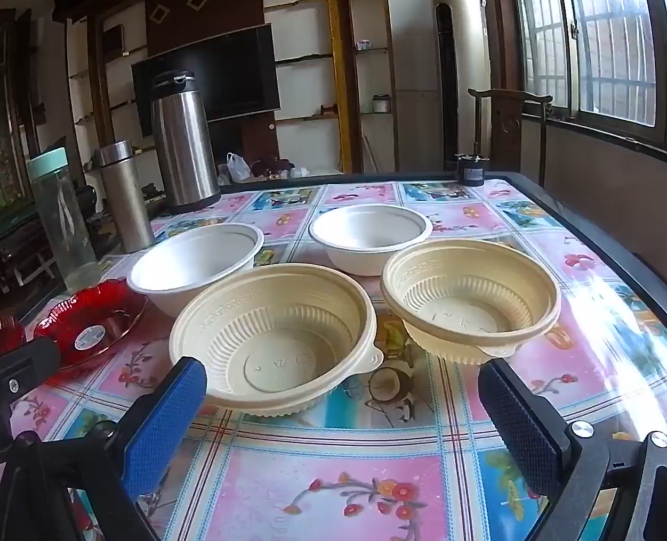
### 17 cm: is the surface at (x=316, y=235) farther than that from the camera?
Yes

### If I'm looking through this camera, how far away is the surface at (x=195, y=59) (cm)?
197 cm

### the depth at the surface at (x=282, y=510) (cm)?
13 cm

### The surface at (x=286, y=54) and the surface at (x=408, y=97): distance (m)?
0.97 m

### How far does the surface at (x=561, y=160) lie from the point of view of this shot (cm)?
126 cm

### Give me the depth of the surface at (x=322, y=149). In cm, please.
243 cm

